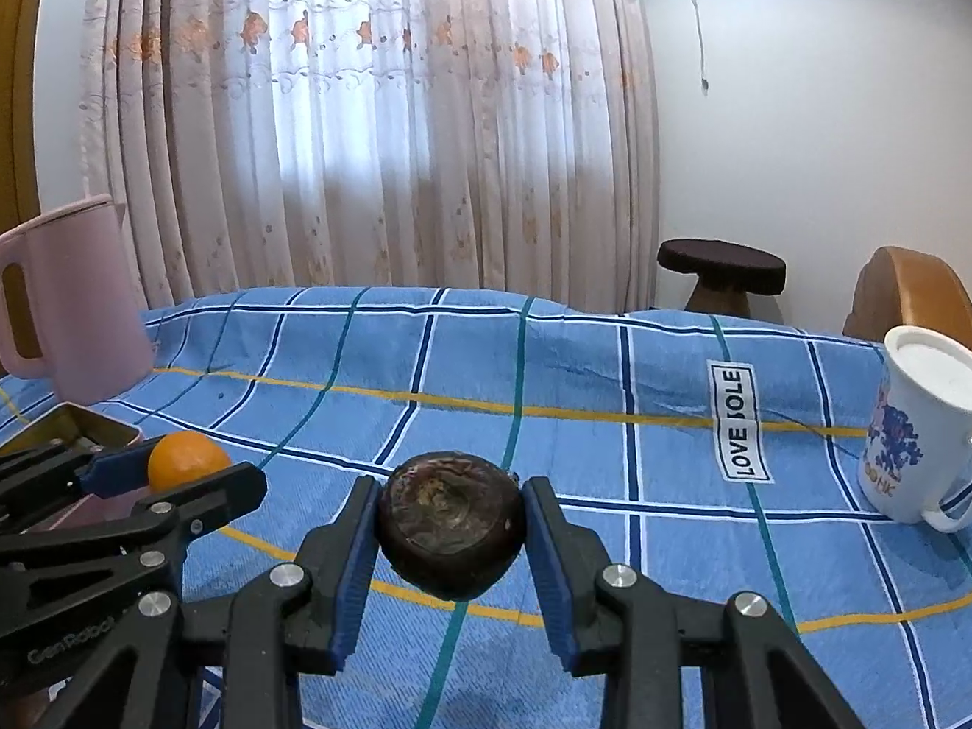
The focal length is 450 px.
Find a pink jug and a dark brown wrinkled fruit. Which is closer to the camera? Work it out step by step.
Pink jug: at (68, 300), depth ≈ 34.1 cm
Dark brown wrinkled fruit: at (450, 532), depth ≈ 10.4 cm
Comparison: 10.4 < 34.1
Closer to the camera: dark brown wrinkled fruit
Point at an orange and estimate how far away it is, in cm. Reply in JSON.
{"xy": [187, 458], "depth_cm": 14.6}
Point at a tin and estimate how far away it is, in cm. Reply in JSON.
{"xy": [98, 428], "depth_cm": 26.5}
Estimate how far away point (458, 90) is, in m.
1.244
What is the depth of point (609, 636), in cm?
6.3
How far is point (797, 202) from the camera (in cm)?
161.0
